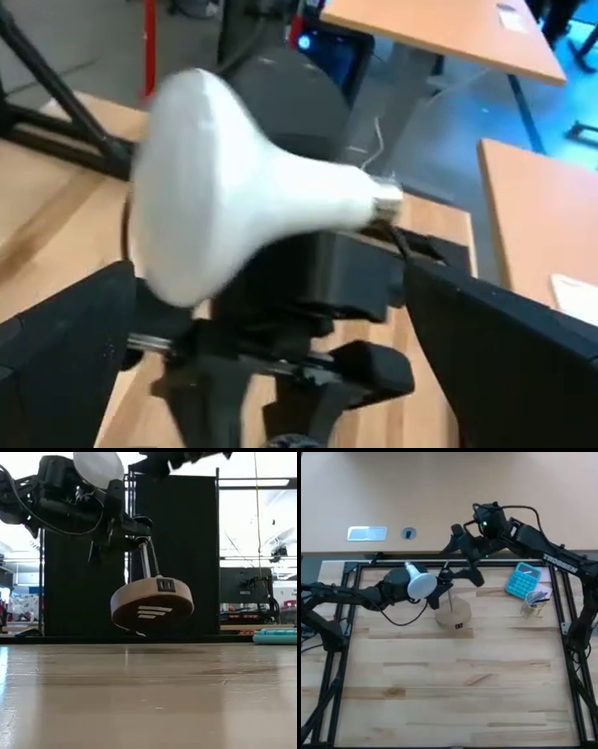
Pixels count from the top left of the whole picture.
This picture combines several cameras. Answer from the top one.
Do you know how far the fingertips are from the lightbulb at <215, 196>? 4.5 centimetres
